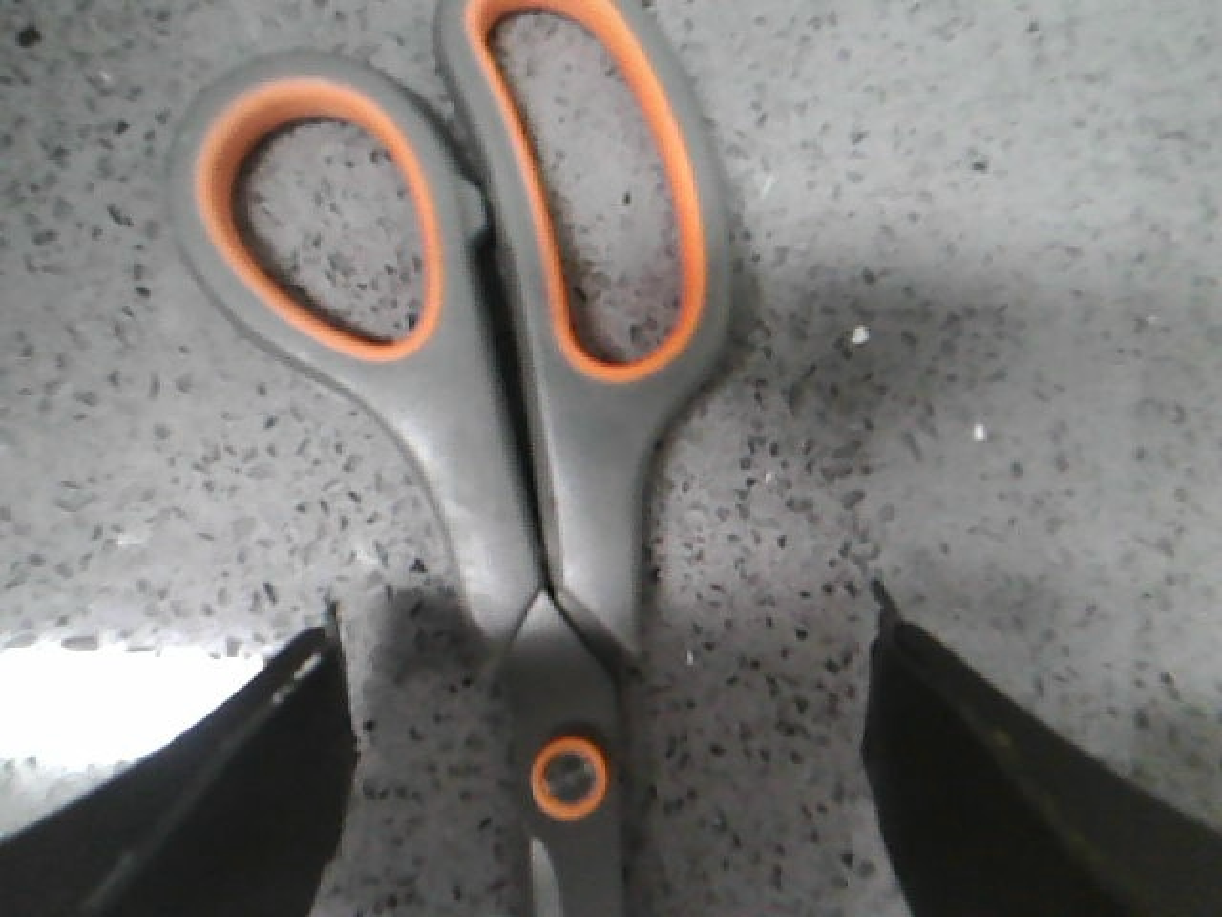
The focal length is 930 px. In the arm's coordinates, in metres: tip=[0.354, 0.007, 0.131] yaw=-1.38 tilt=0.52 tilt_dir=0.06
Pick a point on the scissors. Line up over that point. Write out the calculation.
Scissors: at (554, 600)
Where the gripper would land: (614, 679)
Offset right in the picture ~ -0.008 m
Offset up in the picture ~ 0.011 m
Picture right, in the arm's axes = (cos(yaw), sin(yaw)) = (cos(-1.38), sin(-1.38)) = (0.190, -0.982)
Picture up, in the arm's axes = (-sin(yaw), cos(yaw)) = (0.982, 0.190)
Move = offset right * picture right + offset up * picture up = -0.008 * (0.190, -0.982) + 0.011 * (0.982, 0.190) = (0.009, 0.010) m
Goal = tip + move = (0.354, 0.007) + (0.009, 0.010) = (0.363, 0.017) m
Length of the move = sqrt(0.009**2 + 0.010**2) = 0.013 m
Lined up already (within 0.02 m)? 0.013 < 0.02, so yes
